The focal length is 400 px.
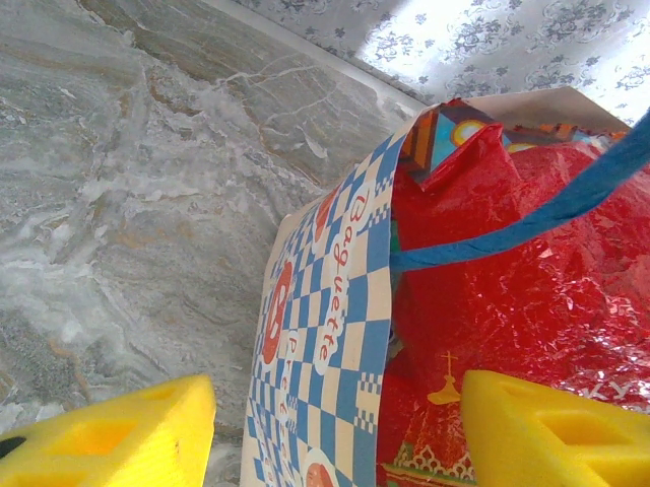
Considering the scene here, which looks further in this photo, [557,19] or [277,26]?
[277,26]

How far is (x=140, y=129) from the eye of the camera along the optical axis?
329 mm

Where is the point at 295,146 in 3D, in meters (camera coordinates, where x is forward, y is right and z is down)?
(0.393, -0.034, -0.096)

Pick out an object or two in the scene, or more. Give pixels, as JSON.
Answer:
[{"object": "paper bag", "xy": [305, 335]}]

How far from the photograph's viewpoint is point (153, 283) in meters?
0.311

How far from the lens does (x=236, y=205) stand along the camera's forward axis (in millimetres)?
355

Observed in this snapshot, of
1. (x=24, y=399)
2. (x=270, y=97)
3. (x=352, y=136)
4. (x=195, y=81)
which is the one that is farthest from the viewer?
(x=352, y=136)

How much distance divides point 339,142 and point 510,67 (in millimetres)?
209

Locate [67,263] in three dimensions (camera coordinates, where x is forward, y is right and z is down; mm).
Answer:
(287, -191, 14)

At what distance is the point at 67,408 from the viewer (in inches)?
10.68

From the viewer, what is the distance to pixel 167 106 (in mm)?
343

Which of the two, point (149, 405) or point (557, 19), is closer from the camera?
point (149, 405)

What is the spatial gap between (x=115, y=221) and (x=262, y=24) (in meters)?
0.253

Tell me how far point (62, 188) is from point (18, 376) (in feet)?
0.442

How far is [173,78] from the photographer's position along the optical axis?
0.350 m

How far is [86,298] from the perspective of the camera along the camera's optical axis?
28.8 centimetres

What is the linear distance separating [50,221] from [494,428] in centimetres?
32.1

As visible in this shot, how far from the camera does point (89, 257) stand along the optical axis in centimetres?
29.4
